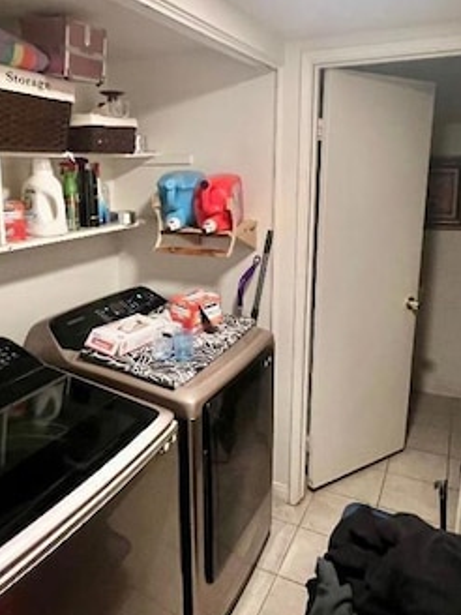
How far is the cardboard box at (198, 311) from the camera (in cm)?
187.1
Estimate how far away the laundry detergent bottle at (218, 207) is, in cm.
193.9
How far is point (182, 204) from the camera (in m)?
1.976
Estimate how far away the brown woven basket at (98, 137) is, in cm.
170.8
